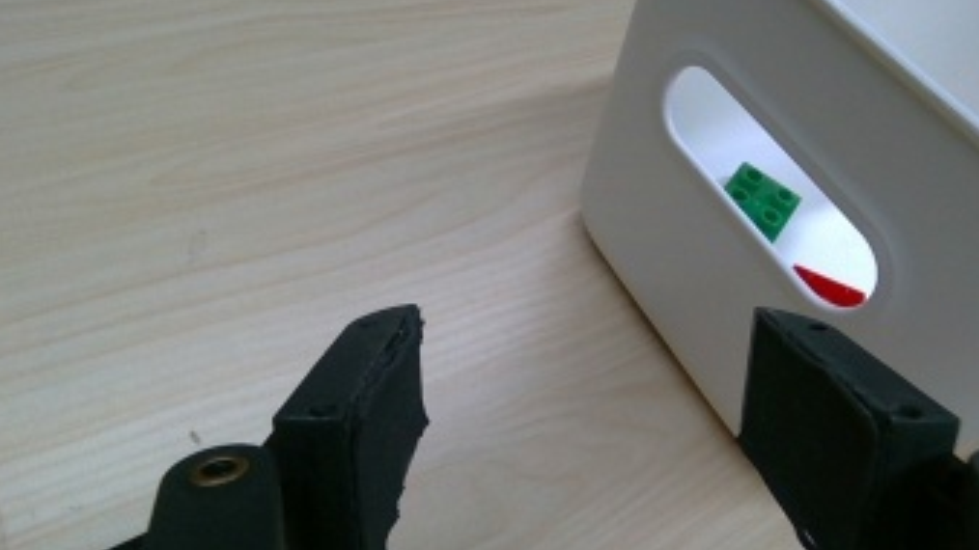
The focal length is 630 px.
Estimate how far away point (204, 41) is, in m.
0.31
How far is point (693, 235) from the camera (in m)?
0.21
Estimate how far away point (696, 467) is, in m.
0.23
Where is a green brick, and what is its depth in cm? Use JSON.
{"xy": [766, 201], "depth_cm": 28.6}
